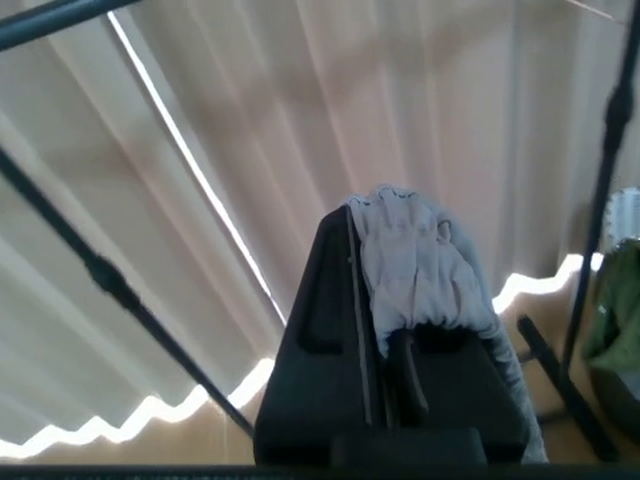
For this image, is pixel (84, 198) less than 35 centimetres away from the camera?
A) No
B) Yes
A)
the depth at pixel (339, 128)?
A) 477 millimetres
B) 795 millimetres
B)
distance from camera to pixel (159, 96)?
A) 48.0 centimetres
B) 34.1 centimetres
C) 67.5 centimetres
C)
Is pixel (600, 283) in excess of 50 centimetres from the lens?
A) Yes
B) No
A)
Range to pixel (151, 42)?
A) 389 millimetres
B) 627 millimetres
B)
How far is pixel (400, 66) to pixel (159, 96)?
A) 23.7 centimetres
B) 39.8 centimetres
B)
